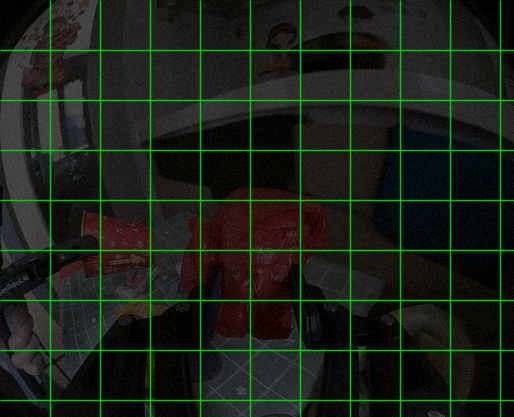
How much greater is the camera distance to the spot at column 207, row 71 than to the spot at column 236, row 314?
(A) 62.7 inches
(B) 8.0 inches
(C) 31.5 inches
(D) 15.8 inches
(C)
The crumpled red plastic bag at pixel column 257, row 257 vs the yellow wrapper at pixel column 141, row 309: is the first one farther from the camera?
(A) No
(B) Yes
(A)
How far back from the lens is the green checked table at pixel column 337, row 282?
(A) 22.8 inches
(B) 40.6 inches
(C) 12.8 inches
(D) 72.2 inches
(C)
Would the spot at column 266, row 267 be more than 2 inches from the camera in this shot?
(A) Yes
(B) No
(A)
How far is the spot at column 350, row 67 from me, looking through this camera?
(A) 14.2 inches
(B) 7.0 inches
(A)
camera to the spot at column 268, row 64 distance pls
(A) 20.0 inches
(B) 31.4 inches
(B)
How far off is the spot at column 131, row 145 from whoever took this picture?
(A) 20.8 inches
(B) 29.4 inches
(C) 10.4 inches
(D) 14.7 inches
(B)
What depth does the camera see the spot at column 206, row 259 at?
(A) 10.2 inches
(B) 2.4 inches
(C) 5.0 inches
(C)
